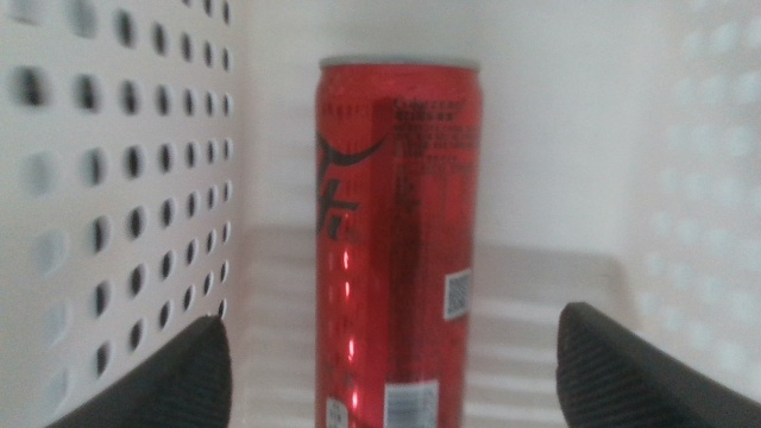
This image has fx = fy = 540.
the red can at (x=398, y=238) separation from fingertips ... 55 mm.
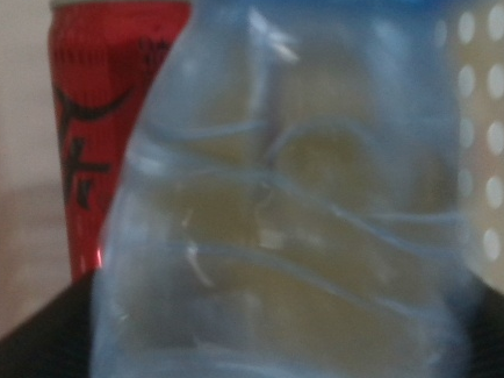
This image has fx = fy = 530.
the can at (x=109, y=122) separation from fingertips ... 83 mm.
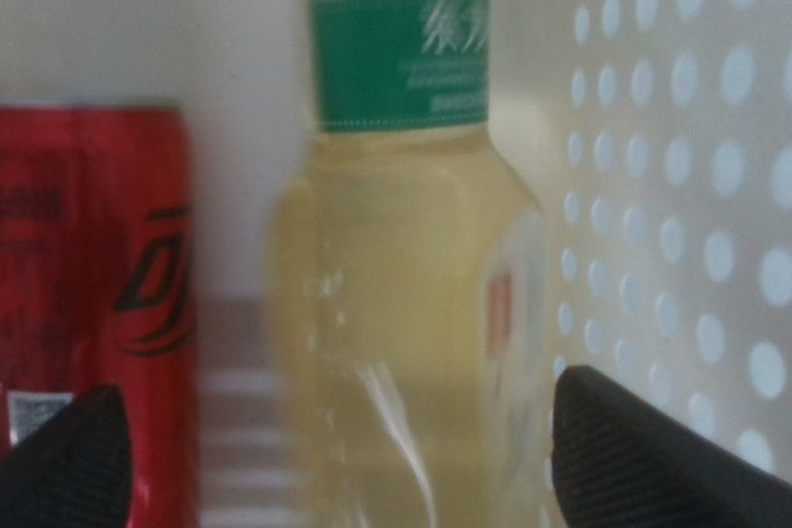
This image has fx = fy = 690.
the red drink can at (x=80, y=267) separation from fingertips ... 97 mm.
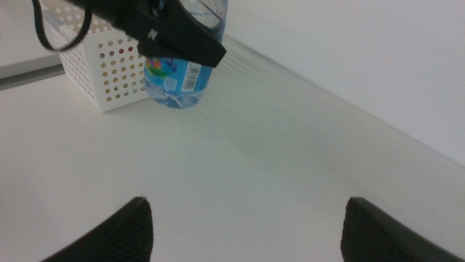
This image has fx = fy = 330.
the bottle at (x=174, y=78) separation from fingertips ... 203 mm.
